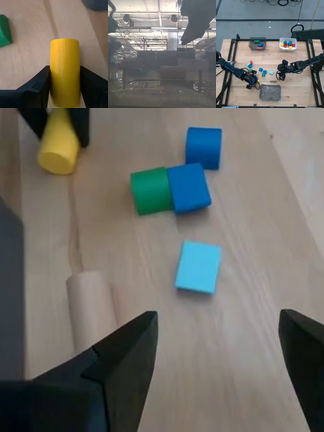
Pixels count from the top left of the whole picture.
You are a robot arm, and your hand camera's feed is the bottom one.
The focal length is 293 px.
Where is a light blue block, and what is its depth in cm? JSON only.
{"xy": [199, 266], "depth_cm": 21.2}
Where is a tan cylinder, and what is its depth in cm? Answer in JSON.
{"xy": [89, 307], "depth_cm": 19.7}
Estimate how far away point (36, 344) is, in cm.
21.3
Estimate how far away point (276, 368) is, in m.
0.204
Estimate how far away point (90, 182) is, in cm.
26.1
